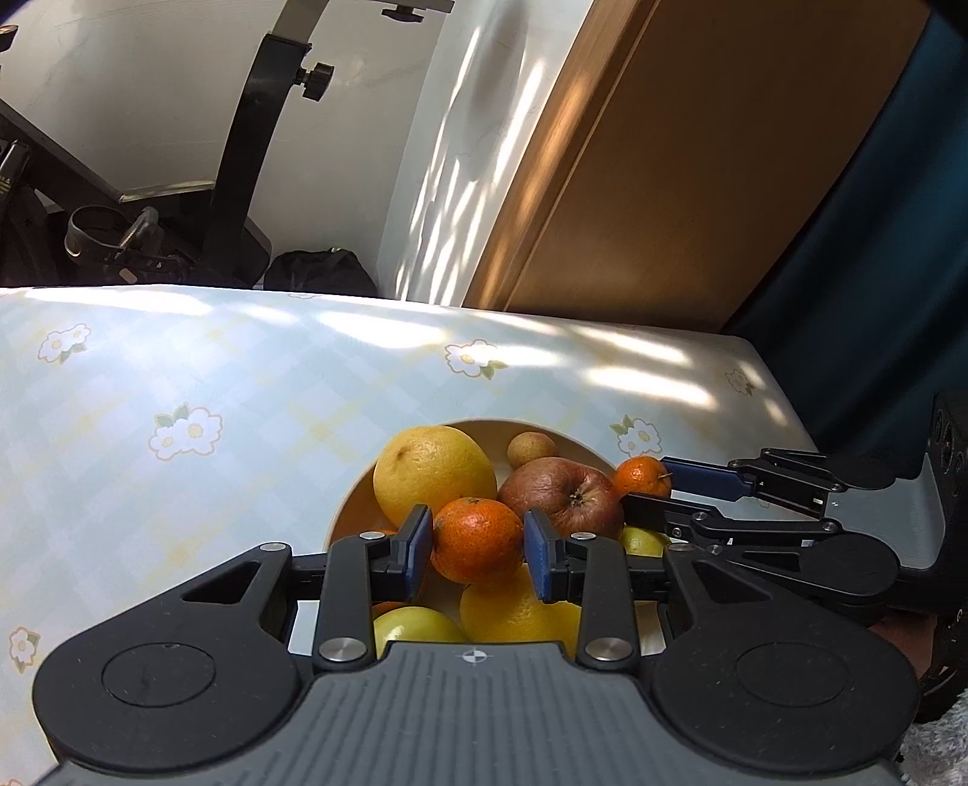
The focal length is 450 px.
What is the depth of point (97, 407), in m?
0.203
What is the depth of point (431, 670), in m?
0.056
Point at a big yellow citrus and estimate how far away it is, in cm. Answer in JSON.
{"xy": [433, 475], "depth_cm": 19.1}
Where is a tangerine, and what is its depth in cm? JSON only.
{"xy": [477, 539], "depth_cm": 14.5}
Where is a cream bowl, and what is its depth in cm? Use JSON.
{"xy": [484, 428], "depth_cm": 25.4}
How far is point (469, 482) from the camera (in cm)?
19.7
